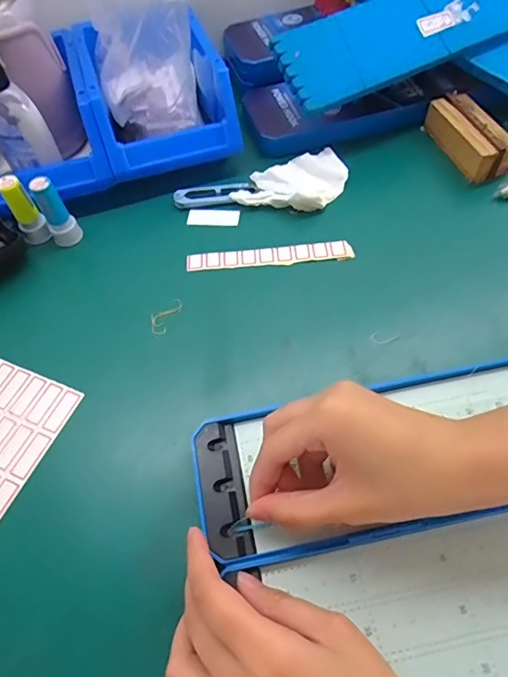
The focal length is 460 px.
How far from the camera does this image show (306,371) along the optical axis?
0.335 metres

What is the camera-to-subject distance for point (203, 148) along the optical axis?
1.387ft

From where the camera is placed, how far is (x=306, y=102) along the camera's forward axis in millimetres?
405

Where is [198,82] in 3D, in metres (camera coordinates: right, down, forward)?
(-0.057, -0.262, 0.473)

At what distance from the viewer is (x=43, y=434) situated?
0.316m

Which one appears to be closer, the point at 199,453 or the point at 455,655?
the point at 455,655

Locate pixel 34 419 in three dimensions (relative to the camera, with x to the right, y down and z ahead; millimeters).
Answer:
(-153, 56, 323)

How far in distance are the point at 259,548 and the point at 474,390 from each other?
17.3 cm

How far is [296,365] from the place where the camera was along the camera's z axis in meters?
0.336

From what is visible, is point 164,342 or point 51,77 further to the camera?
point 51,77

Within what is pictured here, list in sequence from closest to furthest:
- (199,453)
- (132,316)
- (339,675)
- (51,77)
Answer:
(339,675), (199,453), (132,316), (51,77)

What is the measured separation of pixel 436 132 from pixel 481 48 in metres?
0.077

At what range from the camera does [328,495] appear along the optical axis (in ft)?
0.782

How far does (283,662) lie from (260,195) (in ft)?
1.155

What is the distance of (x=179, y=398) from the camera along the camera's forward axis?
327 millimetres

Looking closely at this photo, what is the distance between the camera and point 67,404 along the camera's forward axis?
327 mm

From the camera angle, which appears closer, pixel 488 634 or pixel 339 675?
pixel 339 675

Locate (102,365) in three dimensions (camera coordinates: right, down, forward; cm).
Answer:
(-11.2, 2.0, 34.3)

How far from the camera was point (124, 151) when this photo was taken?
406 mm

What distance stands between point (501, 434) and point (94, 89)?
40.5 cm

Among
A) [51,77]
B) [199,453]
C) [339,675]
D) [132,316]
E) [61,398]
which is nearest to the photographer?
[339,675]

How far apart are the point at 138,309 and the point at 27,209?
0.134 meters

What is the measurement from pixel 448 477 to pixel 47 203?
349 mm
